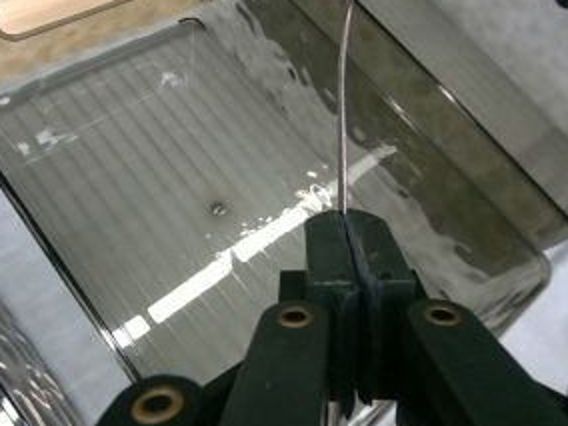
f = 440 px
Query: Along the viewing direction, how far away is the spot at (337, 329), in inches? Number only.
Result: 2.9
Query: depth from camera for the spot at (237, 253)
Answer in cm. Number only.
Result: 23.6
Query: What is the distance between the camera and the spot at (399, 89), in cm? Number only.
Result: 22.6
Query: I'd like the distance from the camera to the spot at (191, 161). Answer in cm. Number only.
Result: 25.5
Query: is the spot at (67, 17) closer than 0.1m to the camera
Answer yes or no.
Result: no
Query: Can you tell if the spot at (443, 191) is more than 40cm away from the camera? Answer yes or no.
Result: no
